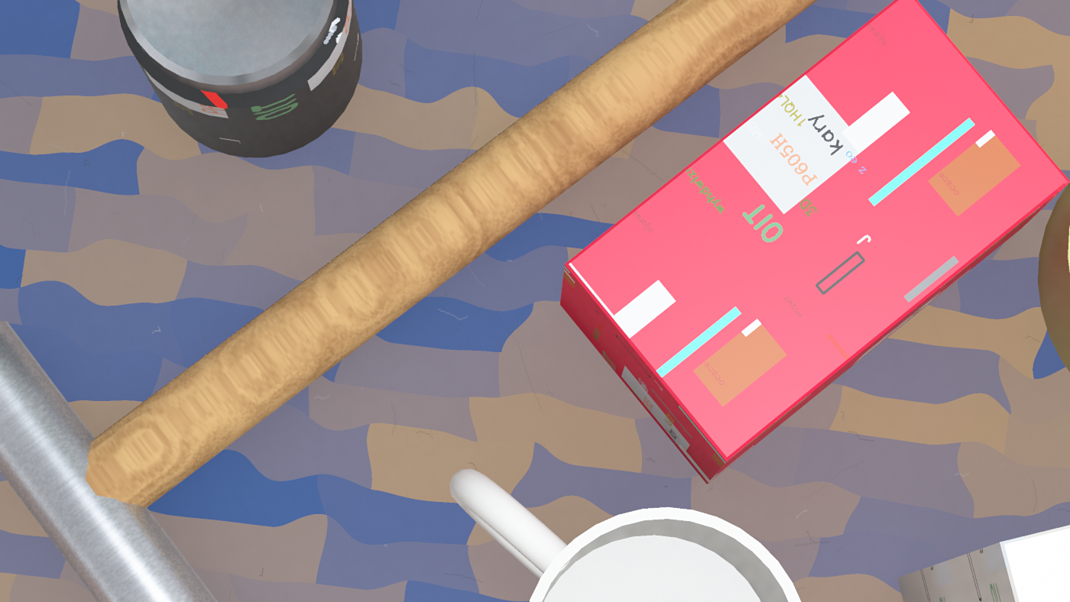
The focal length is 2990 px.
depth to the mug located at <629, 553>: 33.8 in
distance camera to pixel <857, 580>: 33.9 in
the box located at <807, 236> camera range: 31.2 in
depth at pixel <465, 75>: 34.7 in
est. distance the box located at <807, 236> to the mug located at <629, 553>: 4.7 in
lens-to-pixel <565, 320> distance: 34.3 in
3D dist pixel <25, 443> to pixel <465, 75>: 6.6 in
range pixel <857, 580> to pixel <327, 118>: 8.0 in
